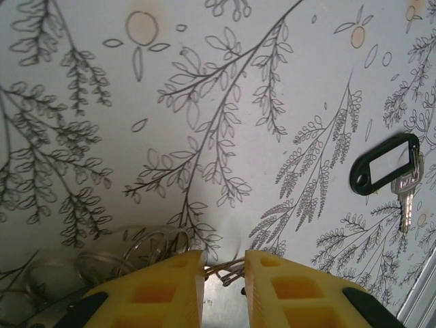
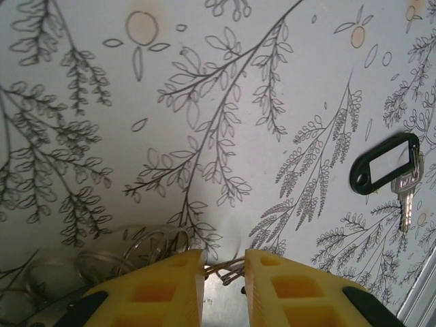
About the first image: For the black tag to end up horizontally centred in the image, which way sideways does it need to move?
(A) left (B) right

A

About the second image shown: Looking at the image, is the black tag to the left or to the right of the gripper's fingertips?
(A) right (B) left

A

